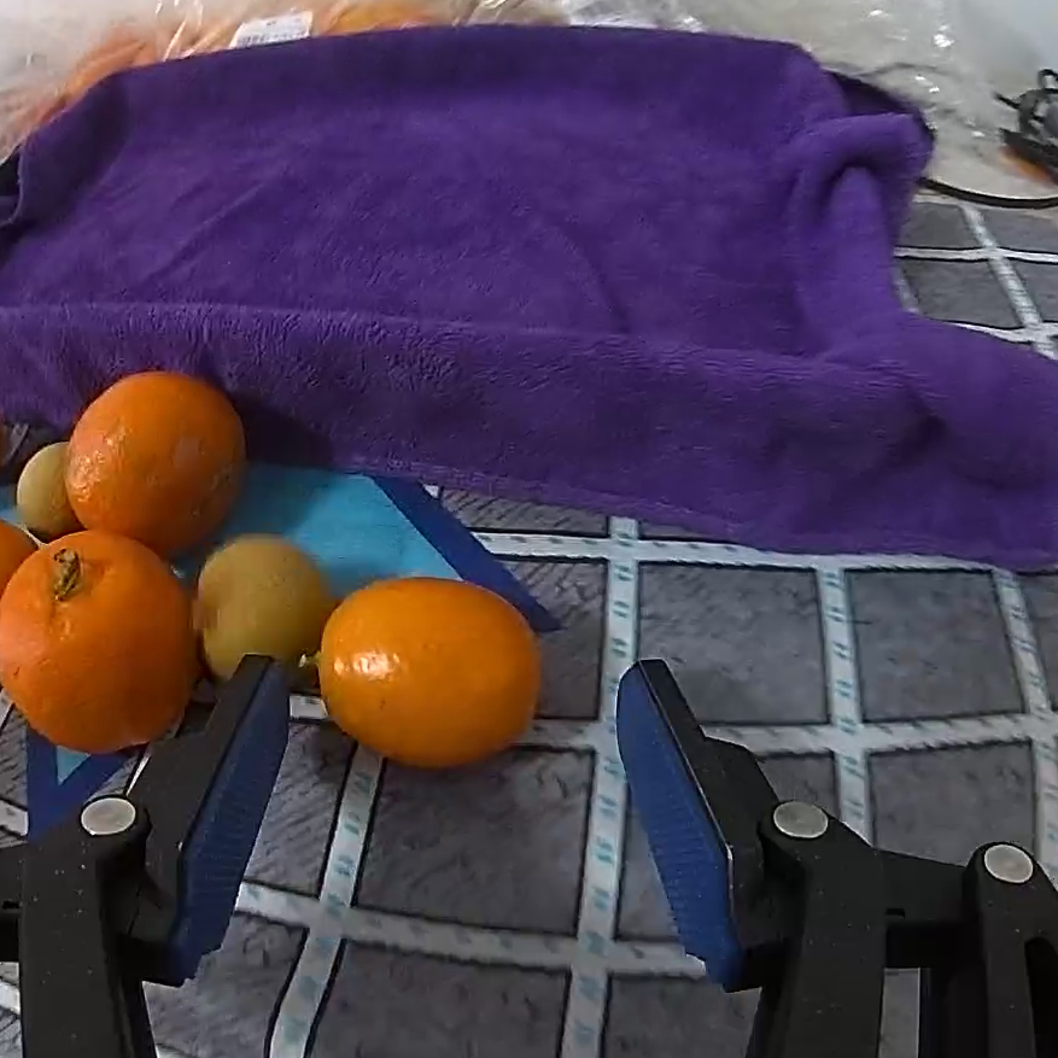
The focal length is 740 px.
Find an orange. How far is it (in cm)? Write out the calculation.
Pixel: (432, 667)
Opposite edges: (320, 671), (541, 671)
Span in pixels = 541 - 320 = 221 px
Actual span: about 3.4 cm
Depth = focal length * actual span / span in pixels = 740 * 3.4 / 221 = 11.4 cm
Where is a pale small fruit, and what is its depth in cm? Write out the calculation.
Pixel: (264, 597)
Opposite edges: (195, 614), (329, 590)
Span in pixels = sqrt((329 - 195)^2 + (614 - 590)^2) = 136 px
Actual span: about 2.5 cm
Depth = focal length * actual span / span in pixels = 740 * 2.5 / 136 = 13.6 cm
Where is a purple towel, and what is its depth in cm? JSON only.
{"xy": [553, 264], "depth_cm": 19.7}
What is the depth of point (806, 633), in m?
0.127
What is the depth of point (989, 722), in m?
0.107
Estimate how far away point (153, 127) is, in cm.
31.1
